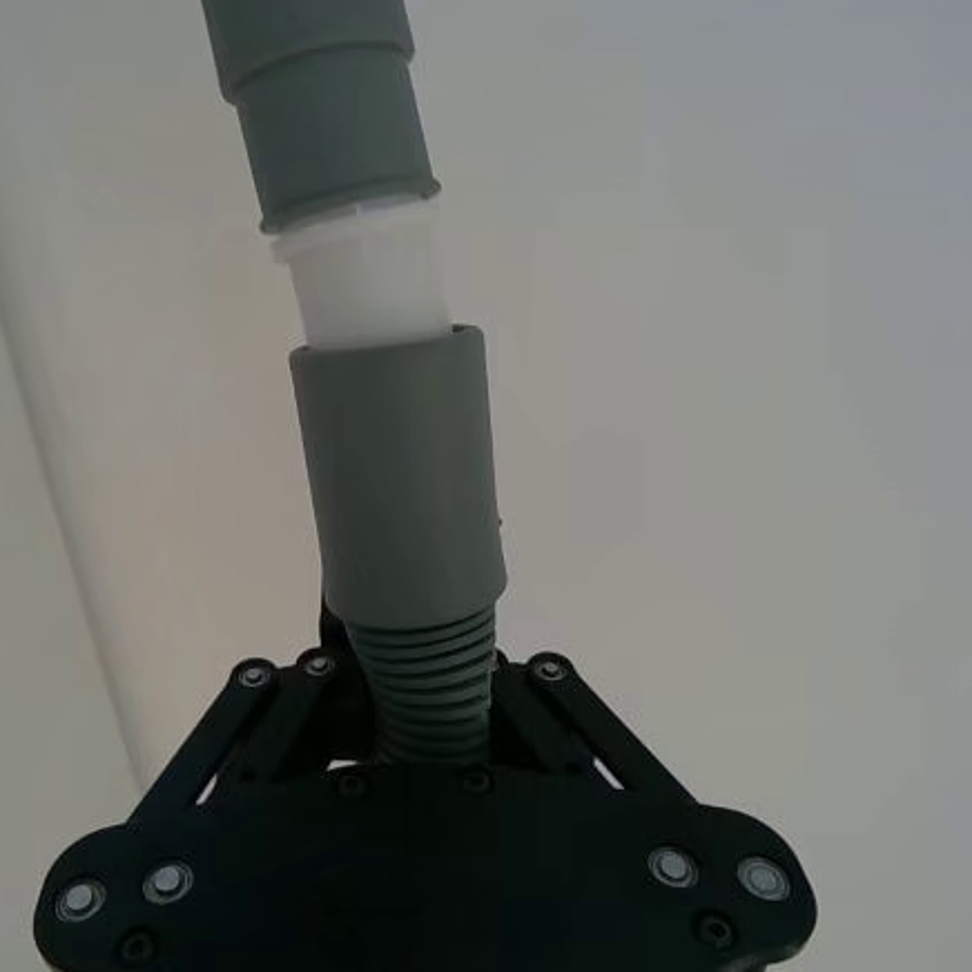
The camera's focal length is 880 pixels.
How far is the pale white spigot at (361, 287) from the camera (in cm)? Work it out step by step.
Real span ~ 2.0 cm
Edges: (351, 208), (369, 343)
Span in the image = sqrt((369 - 351)**2 + (343 - 208)**2) = 136 px
Distance from the camera = focal length * real span / span in the image = 880 * 2.0 / 136 = 12.9 cm
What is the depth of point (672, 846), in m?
0.105
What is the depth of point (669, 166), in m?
0.308
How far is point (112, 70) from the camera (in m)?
0.303
